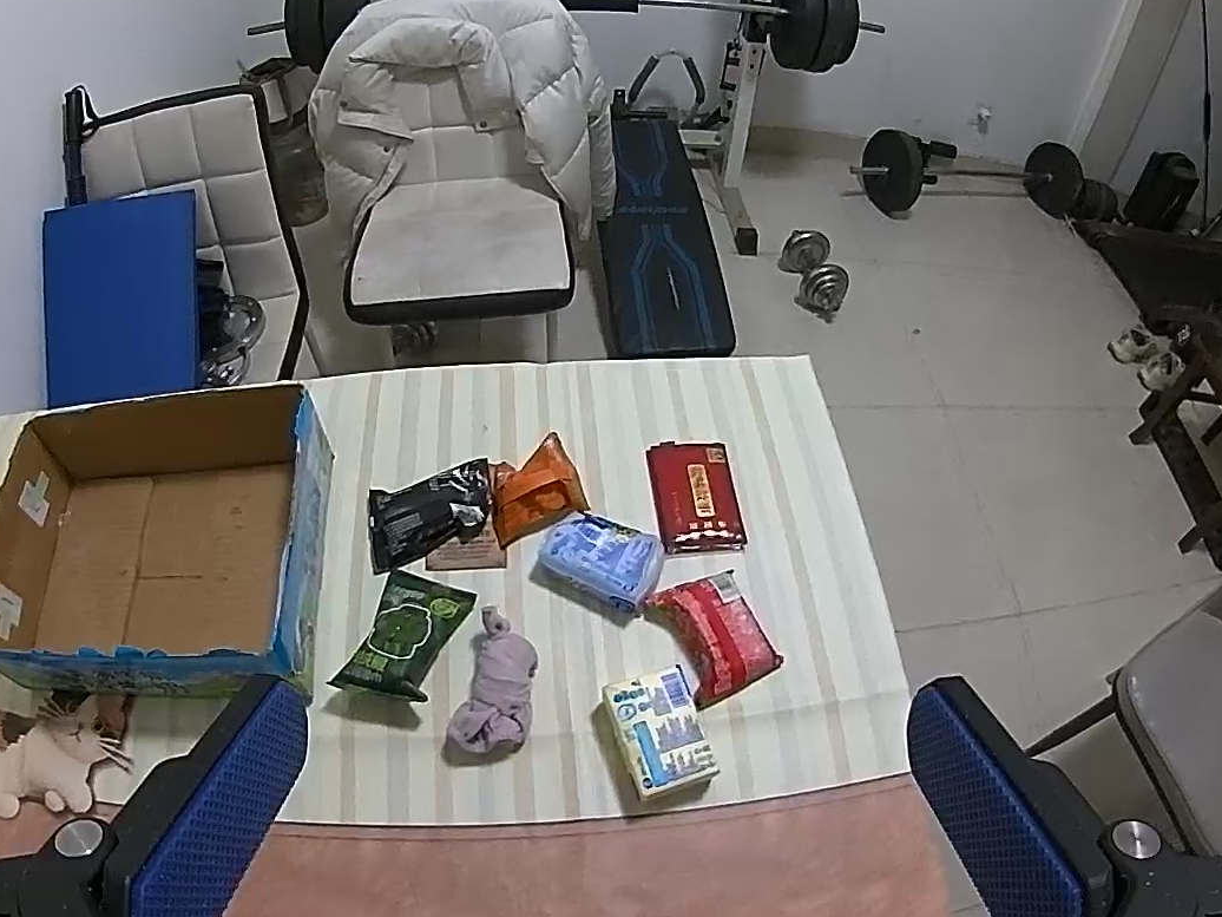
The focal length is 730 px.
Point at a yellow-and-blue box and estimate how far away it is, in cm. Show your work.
Location: (661, 735)
Edges: (616, 748), (700, 722)
Size in pixels = sqrt((700 - 616)^2 + (748 - 722)^2) = 88 px
Real size: about 6.4 cm
Distance = focal length * real size / size in pixels = 730 * 6.4 / 88 = 53.1 cm
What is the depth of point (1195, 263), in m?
2.174
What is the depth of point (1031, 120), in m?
2.175
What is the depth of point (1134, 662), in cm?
86.7
